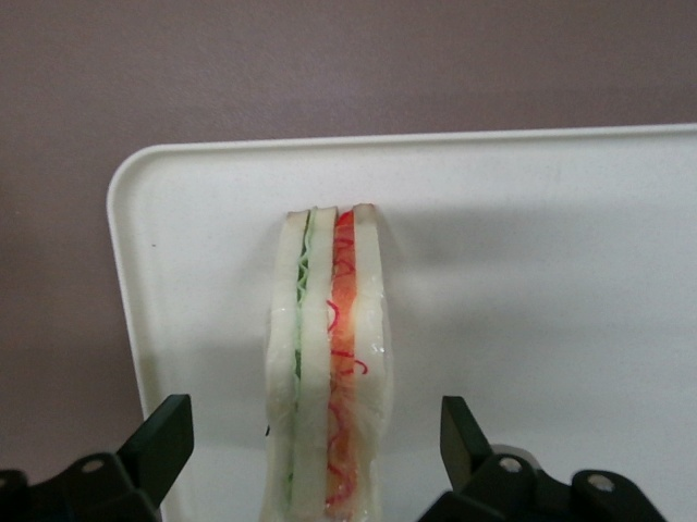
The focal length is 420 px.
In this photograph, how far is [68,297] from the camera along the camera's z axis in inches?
9.51

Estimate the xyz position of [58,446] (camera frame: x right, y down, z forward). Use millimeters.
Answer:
(-185, 114, 265)

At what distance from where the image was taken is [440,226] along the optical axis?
0.733ft

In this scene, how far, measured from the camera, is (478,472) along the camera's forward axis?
0.10 meters

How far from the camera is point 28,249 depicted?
0.773ft

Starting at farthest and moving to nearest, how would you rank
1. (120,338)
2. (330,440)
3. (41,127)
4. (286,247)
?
(120,338) > (41,127) > (286,247) > (330,440)

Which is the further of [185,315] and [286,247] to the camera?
[185,315]

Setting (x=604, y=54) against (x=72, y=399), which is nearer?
(x=604, y=54)

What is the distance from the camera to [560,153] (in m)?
0.21

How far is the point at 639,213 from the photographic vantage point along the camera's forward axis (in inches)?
8.59

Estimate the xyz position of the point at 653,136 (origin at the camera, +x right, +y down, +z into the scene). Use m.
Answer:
(0.150, -0.065, 0.209)

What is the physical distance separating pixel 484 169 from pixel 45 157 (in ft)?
0.76

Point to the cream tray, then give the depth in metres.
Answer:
(545, 273), 0.227 metres

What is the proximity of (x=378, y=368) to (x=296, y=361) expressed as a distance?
3.2cm

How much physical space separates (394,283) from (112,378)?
17.9 centimetres

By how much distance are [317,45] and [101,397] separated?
238 mm

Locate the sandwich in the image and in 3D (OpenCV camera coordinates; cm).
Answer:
[328, 360], at (-0.9, 3.6, 16.4)

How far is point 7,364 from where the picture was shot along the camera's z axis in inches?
9.96

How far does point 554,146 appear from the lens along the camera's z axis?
0.21 m
